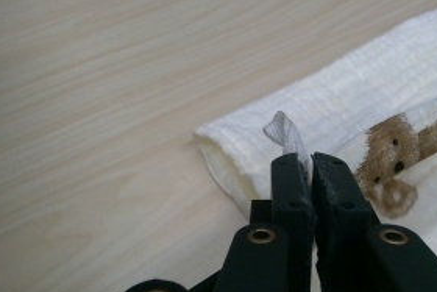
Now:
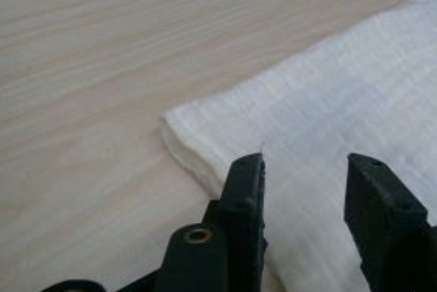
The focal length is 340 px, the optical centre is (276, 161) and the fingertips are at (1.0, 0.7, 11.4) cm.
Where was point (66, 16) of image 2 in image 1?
[123, 56]
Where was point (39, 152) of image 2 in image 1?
[103, 184]
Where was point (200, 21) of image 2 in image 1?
[241, 53]
